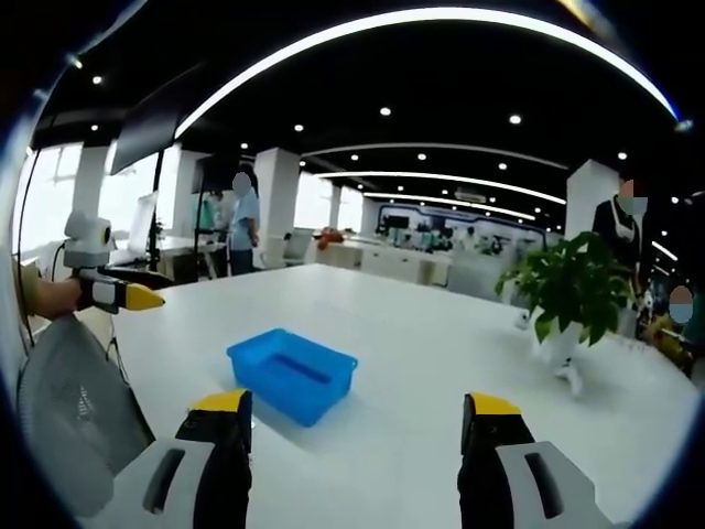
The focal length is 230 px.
<question>Please tell me whether the spot at pixel (217, 259) or the spot at pixel (370, 250) is farther from the camera.</question>
<answer>The spot at pixel (370, 250)</answer>
<question>Please tell me whether the spot at pixel (550, 223) or the spot at pixel (263, 410) is farther from the camera.</question>
<answer>The spot at pixel (550, 223)</answer>
<question>Please tell me whether the spot at pixel (340, 258) or the spot at pixel (362, 206) is farther from the camera.</question>
<answer>The spot at pixel (362, 206)</answer>
<question>So how far away from us is the spot at pixel (379, 465) in this picture?</question>
<answer>0.20 meters</answer>
